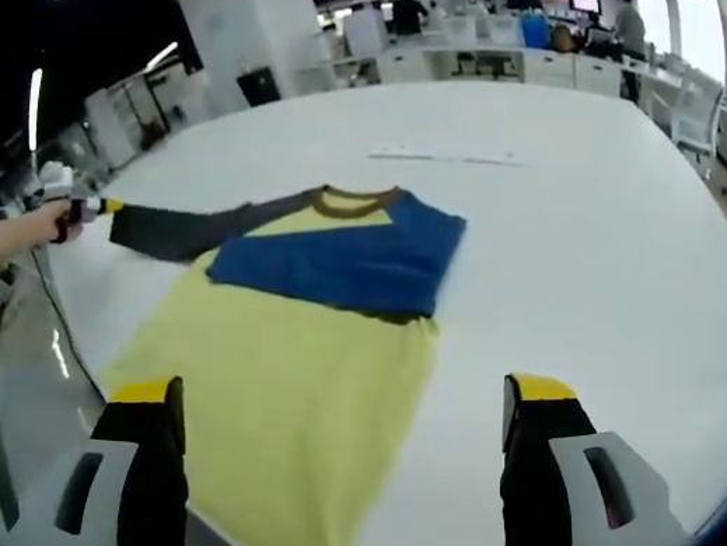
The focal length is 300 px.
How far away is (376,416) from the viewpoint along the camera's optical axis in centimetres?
20.9

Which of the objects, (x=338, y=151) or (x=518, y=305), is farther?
(x=338, y=151)

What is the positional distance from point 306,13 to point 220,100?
1415 millimetres

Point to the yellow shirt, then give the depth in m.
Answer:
[292,389], 0.240 m

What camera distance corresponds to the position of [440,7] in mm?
4188

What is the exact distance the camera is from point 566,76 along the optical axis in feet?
4.54

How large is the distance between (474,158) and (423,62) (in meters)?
2.02

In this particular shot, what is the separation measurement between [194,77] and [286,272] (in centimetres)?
373.5

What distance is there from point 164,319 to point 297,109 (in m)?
0.90

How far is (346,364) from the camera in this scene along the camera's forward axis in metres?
0.25

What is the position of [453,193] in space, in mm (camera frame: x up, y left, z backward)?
(107, -124, -386)

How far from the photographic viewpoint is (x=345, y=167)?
50.9cm

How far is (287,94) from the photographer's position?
2462 mm

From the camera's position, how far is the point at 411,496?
0.16 metres

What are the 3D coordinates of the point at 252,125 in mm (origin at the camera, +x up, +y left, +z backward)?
(542, 404, -944)

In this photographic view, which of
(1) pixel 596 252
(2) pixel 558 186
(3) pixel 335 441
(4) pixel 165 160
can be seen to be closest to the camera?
(3) pixel 335 441

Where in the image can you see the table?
[600, 249]

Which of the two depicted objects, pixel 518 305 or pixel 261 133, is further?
pixel 261 133

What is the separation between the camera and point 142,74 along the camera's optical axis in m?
3.75
